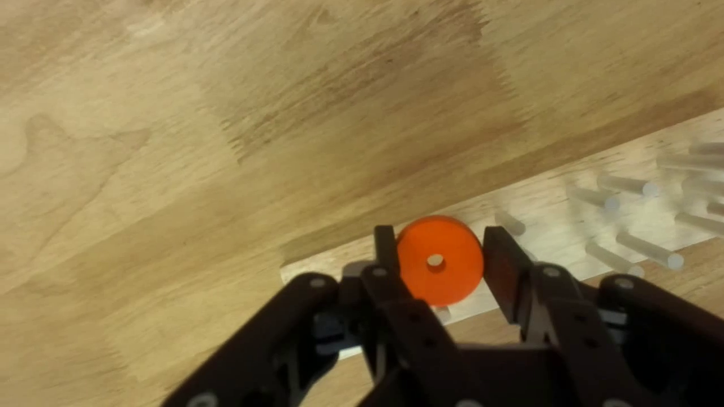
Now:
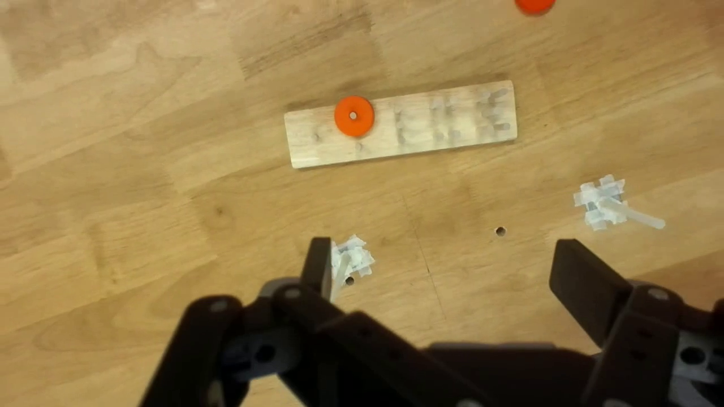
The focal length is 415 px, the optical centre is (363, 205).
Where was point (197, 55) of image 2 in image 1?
[140, 127]
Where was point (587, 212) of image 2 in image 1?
out of view
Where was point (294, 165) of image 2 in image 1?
hidden
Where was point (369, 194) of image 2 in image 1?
hidden
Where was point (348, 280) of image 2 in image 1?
out of view
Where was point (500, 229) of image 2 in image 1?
out of view
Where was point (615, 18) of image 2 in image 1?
out of view
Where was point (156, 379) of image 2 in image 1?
on the gripper
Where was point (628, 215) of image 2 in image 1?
out of view
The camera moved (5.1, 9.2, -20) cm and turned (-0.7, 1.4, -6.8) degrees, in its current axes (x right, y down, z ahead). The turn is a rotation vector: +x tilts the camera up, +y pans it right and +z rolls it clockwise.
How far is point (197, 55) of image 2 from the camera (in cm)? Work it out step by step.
Match in image 1: (140, 127)
Lens distortion: small
Without the rotation = (140, 127) rotated by (0.7, -1.4, 6.8) degrees = (137, 94)
Shift in x = 137 - 197 = -60 px
Pixels from centre = 137 - 363 = -226 px
Depth = (focal length · move right - pixels from centre · move ahead) / shift = (415 · 5.1 - (-226) · (-20)) / (-60) = (2116.5 - 4520) / (-60) = -2403.5 / (-60) = 40.1 cm
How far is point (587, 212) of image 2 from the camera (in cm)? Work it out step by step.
Match in image 1: out of view, so can't triangulate
Depth by eye ≈ 40.3 cm
